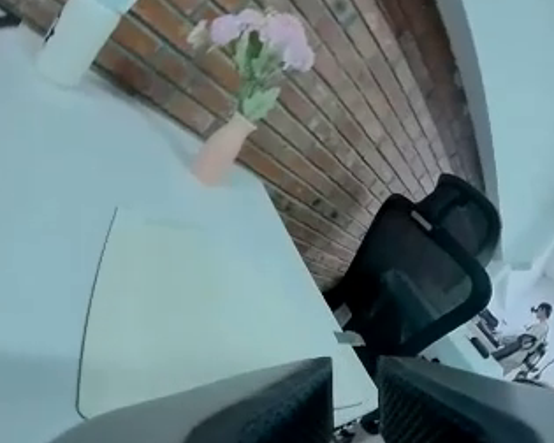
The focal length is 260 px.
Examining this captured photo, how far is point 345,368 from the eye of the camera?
0.307m

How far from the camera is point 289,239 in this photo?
0.536 metres

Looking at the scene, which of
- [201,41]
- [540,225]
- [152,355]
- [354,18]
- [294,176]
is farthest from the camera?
[540,225]

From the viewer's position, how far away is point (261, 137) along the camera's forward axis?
0.664 metres

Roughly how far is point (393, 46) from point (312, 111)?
0.285m

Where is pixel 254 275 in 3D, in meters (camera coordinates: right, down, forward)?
(-0.031, 0.069, 0.352)

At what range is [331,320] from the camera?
387 mm

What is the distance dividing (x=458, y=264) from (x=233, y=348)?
1.764 feet

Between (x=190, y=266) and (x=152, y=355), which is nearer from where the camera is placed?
(x=152, y=355)

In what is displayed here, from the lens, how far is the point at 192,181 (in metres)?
0.437

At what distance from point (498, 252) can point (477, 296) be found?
186.9 centimetres

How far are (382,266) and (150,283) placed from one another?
0.670 meters

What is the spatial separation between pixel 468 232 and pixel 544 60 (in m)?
0.775

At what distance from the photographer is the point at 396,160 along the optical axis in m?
0.853

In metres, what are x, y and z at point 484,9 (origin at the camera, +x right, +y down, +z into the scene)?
(0.466, -0.550, 0.422)

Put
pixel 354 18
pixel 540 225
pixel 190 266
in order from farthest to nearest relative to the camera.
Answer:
1. pixel 540 225
2. pixel 354 18
3. pixel 190 266

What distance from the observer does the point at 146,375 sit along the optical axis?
6.45 inches

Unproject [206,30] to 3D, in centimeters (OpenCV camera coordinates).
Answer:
(-10.8, -25.4, 33.0)

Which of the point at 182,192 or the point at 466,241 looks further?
the point at 466,241

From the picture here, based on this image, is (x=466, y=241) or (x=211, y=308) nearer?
(x=211, y=308)

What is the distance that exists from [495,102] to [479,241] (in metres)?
0.502

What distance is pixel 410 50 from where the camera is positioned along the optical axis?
60.2cm

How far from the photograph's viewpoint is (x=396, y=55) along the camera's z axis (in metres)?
0.606
